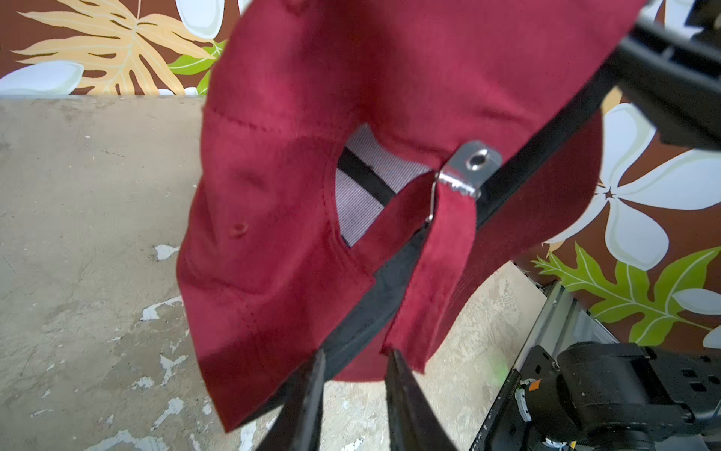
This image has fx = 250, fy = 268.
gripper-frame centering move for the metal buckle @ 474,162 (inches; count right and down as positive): 1.6, -2.6
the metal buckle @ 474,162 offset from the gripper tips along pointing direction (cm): 2.8
